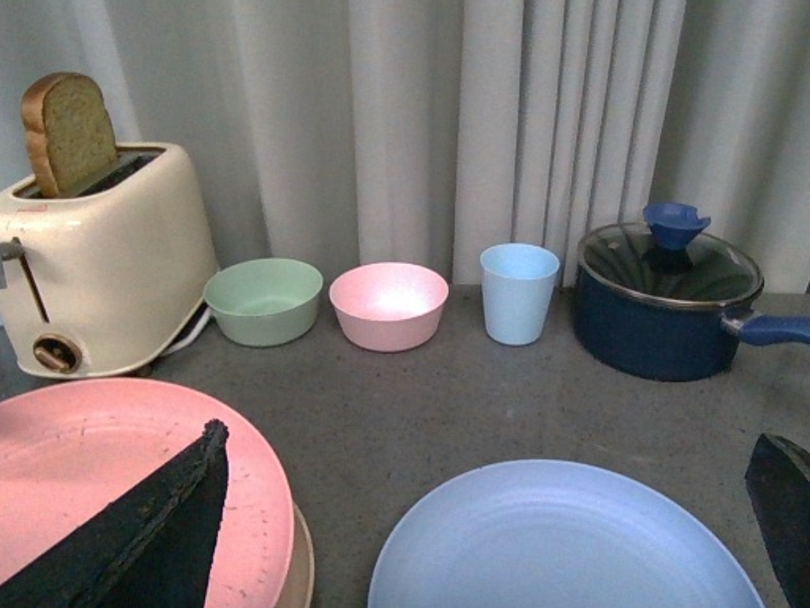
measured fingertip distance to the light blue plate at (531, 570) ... 33.1 cm.
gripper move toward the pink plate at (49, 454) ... Left by 25.8 cm / down by 21.5 cm / forward by 22.9 cm.
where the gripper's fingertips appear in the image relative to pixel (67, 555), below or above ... Above.
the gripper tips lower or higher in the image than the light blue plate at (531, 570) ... Higher.
